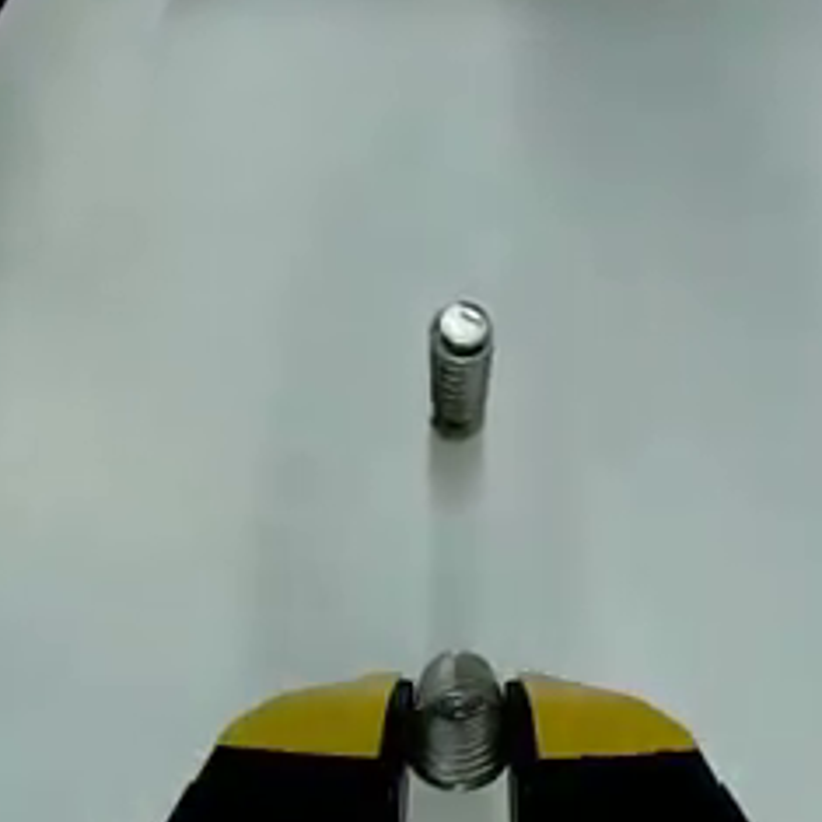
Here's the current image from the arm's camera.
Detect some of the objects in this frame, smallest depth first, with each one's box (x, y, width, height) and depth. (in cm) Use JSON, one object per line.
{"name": "silver metal cylinder", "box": [413, 651, 91, 140], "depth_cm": 11.0}
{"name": "silver metal cylinder", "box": [430, 301, 63, 136], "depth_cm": 17.2}

